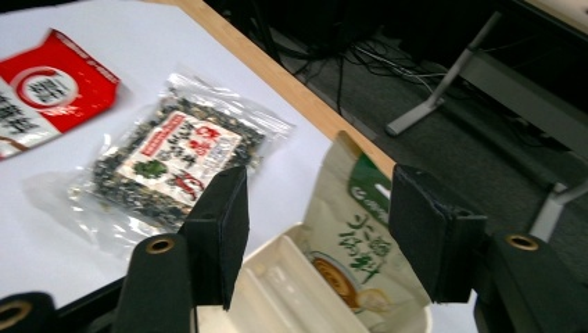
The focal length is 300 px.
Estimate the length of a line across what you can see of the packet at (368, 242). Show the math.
Real size ≈ 12.9 cm
Opposite edges: (317, 181), (423, 307)
Size in the image = √((423 − 317)² + (307 − 181)²) = 165 px
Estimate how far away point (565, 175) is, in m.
1.612
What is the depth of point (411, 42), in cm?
198.8
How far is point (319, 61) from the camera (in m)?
1.744
